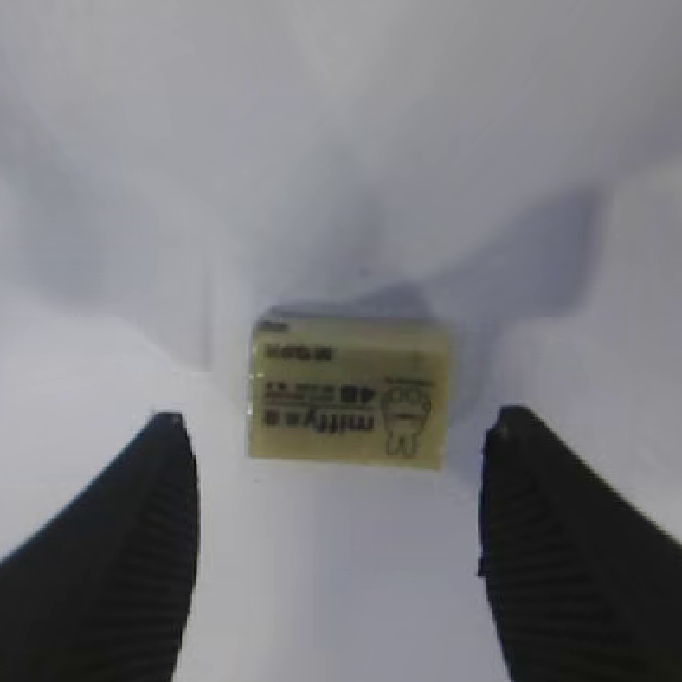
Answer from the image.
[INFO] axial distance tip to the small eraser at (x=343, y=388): 0.014 metres
